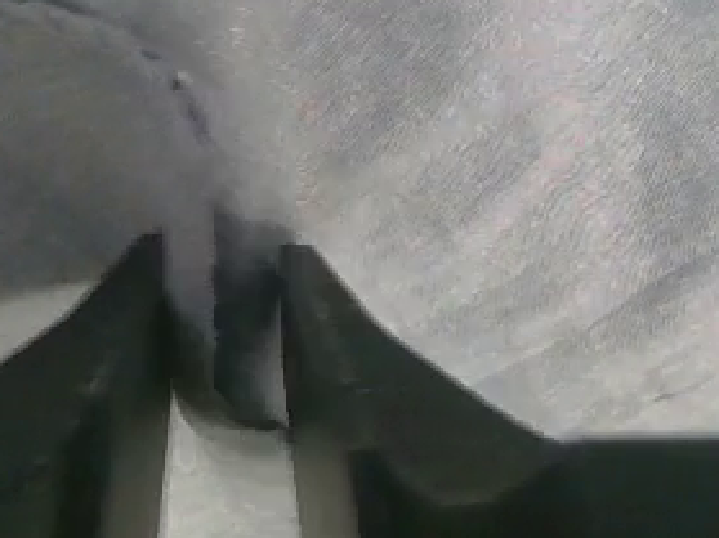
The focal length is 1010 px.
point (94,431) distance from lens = 8 cm
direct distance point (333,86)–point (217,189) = 2 cm
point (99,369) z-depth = 9 cm
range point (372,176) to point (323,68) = 2 cm
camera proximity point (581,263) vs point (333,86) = point (333,86)
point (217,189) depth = 15 cm
